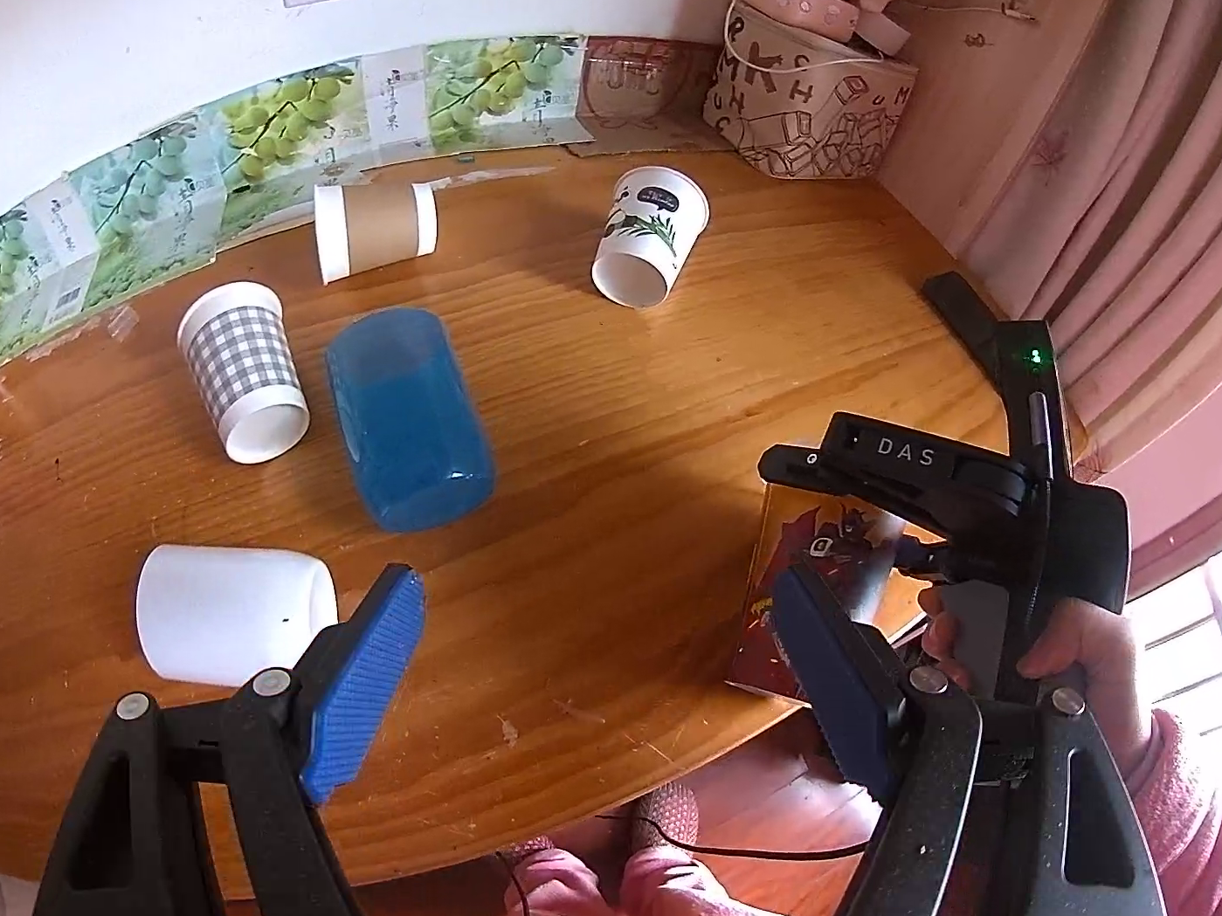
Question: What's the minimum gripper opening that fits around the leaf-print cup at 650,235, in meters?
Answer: The leaf-print cup at 650,235: about 0.06 m.

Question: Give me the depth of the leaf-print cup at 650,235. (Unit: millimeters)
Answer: Roughly 325 mm.

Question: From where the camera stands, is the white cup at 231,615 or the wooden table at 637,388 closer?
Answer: Going with the white cup.

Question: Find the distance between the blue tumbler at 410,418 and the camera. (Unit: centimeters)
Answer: 24 cm from the camera.

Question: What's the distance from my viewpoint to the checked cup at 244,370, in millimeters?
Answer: I'd say 233 mm.

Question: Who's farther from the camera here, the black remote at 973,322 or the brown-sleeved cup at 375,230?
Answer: The black remote sits farther back.

